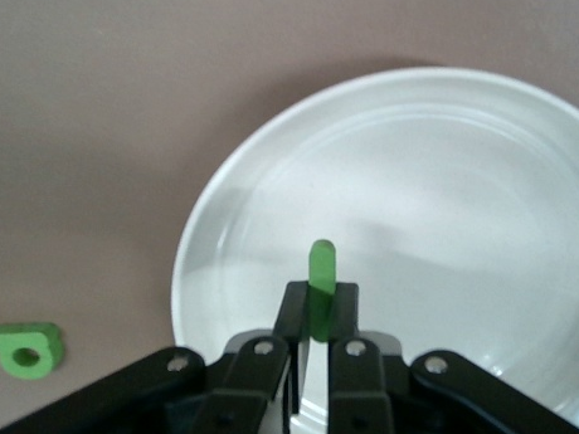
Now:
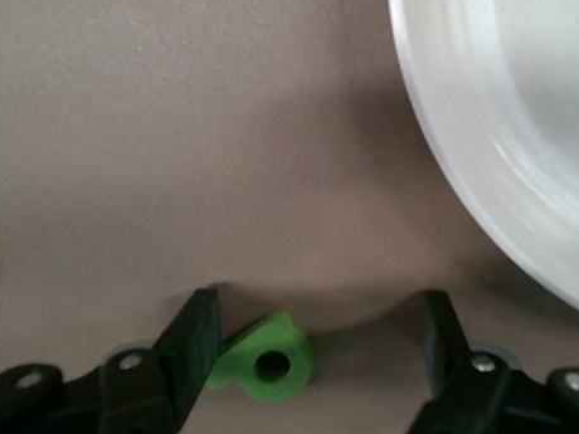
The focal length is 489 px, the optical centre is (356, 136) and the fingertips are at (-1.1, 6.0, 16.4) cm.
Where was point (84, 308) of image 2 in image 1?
out of view
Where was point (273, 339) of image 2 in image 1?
[34, 342]
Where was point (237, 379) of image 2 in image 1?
out of view
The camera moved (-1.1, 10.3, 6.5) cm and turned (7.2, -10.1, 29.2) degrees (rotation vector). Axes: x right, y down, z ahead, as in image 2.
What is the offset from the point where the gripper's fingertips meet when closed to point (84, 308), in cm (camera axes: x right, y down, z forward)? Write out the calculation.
In image 1: out of view, so can't triangulate
Estimated depth: about 15.6 cm
Right of the camera: about -8.8 cm
Down from the camera: about 5.6 cm
Offset = (right, down, depth) - fingertips = (-8.8, 5.6, 15.6) - (-1.1, 6.0, 16.4) = (-7.7, -0.4, -0.8) cm
Between the fingers? no
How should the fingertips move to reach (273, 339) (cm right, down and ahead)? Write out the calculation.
In image 1: (34, 342)
Lens distortion: small
Without the rotation = (34, 342) rotated by (-7.2, 10.1, -29.2) degrees = (274, 511)
Parallax in y = 511 - 339 = 172 px
Pixels from centre = 511 - 136 = 375 px
Depth = (focal length * move down - pixels from centre * move ahead) / parallax = (489 * 10.3 - 375 * 6.5) / 172 = (5036.7 - 2437.5) / 172 = 2599.2 / 172 = 15.1 cm
Right of the camera = (x - centre x) * depth / focal length = (273 - 356) * 15.1 / 489 = -2.6 cm
Down from the camera = (y - centre y) * depth / focal length = (339 - 136) * 15.1 / 489 = 6.3 cm
Offset = (right, down, depth) - fingertips = (-2.6, 6.3, 15.1) - (-1.1, 6.0, 16.4) = (-1.5, 0.3, -1.3) cm
Between the fingers? yes
